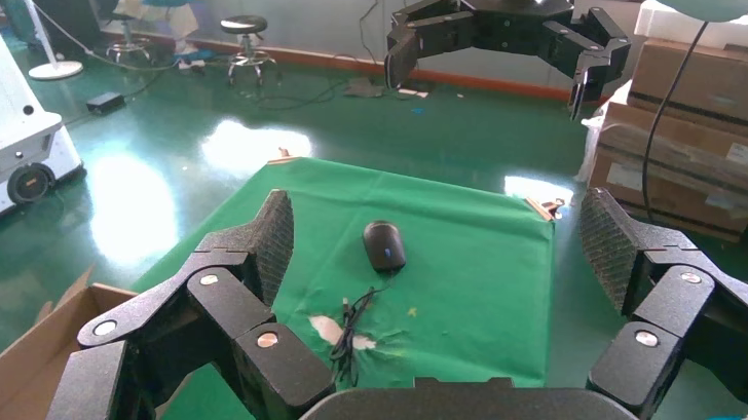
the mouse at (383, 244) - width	6.0 centimetres.
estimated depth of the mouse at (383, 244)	69.4 centimetres.
